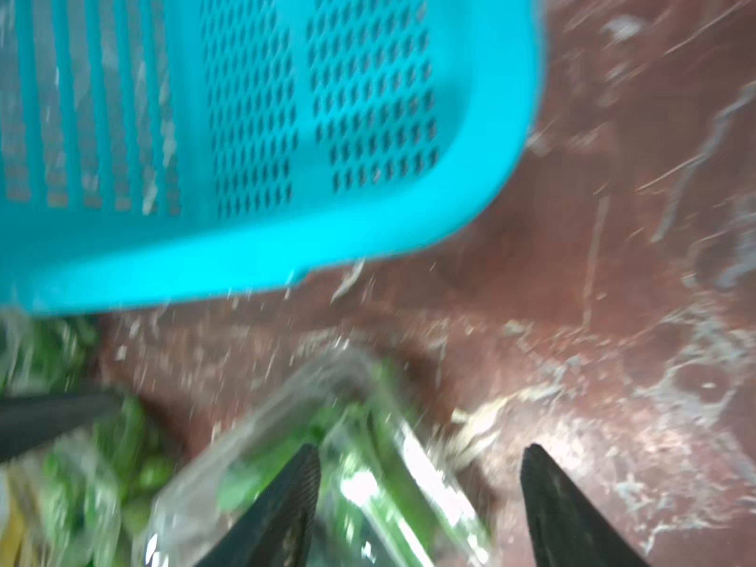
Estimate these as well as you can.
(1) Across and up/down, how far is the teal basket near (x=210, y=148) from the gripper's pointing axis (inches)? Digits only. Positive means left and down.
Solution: [+6.1, -2.5]
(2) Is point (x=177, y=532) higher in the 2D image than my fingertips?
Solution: no
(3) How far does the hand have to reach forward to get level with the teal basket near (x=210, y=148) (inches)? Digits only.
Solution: 7.2
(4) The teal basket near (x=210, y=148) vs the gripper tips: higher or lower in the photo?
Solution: higher
